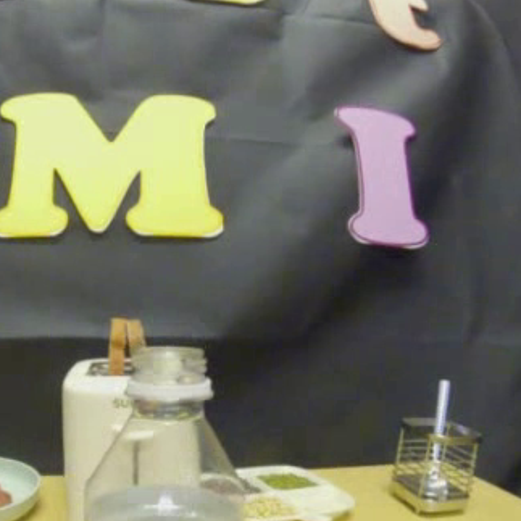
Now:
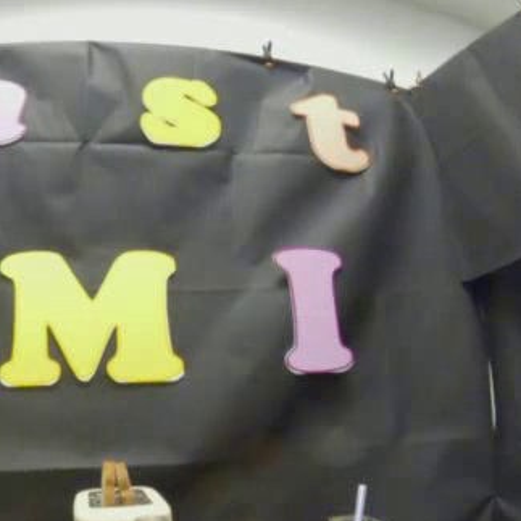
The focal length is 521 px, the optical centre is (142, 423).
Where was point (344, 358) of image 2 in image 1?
[418, 234]
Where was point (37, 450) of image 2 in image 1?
[34, 315]
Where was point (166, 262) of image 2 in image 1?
[204, 108]
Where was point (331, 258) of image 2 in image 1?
[402, 124]
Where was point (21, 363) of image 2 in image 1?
[19, 210]
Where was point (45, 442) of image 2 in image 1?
[45, 306]
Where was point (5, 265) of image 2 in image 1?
[7, 107]
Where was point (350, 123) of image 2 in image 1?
[417, 6]
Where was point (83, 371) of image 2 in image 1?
[96, 221]
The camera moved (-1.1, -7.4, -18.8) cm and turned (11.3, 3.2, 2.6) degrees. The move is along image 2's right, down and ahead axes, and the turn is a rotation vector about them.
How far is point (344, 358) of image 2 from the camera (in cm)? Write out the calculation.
Match in image 1: (418, 234)
Lens distortion: too large to triangulate
Estimated depth ≈ 98.0 cm
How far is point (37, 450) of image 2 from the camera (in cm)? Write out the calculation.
Match in image 1: (34, 315)
Lens distortion: too large to triangulate
Estimated depth ≈ 87.3 cm
